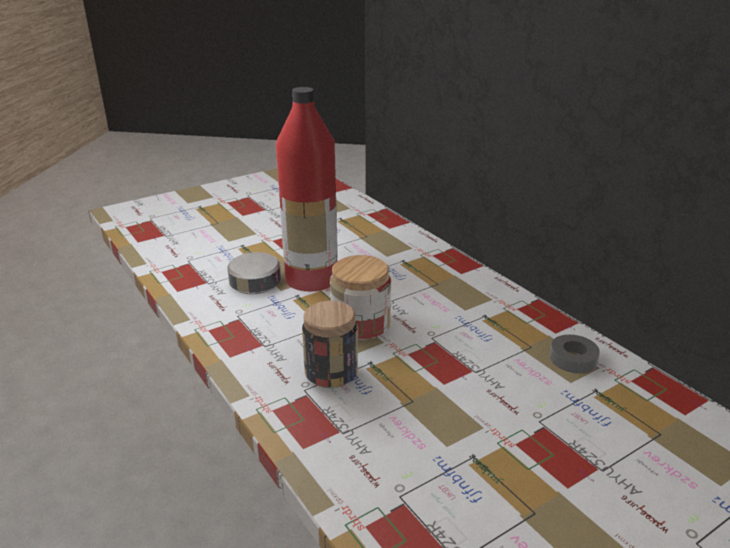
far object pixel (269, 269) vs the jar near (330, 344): pixel (269, 269)
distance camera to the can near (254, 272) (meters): 1.050
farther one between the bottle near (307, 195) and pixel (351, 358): bottle near (307, 195)
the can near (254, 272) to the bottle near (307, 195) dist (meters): 0.159
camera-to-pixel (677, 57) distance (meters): 0.927
